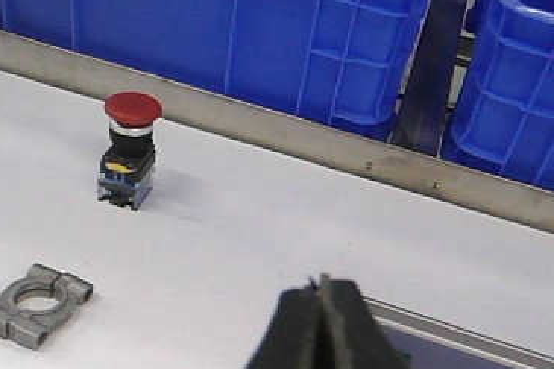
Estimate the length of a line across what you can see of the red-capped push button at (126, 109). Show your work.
Real size: about 3.7 cm
Endpoints: (105, 109), (161, 109)
Size in pixels = 161 - 105 = 56 px
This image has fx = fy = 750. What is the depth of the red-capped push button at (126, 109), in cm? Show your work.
Depth = focal length * real size / size in pixels = 750 * 3.7 / 56 = 49.6 cm
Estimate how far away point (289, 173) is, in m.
0.611
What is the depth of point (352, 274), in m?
0.523
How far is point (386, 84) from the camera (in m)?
0.601
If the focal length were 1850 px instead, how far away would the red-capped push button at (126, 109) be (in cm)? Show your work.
Depth = focal length * real size / size in pixels = 1850 * 3.7 / 56 = 122.2 cm
